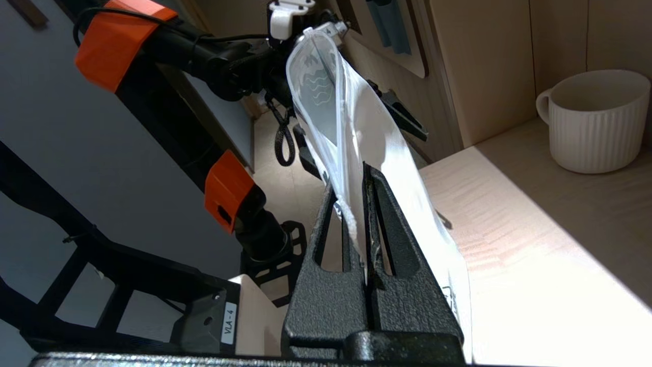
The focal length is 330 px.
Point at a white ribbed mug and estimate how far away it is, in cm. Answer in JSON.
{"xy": [609, 126], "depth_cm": 35.8}
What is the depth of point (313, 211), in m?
1.936
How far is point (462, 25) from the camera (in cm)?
44.0
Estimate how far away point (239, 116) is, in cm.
320.7
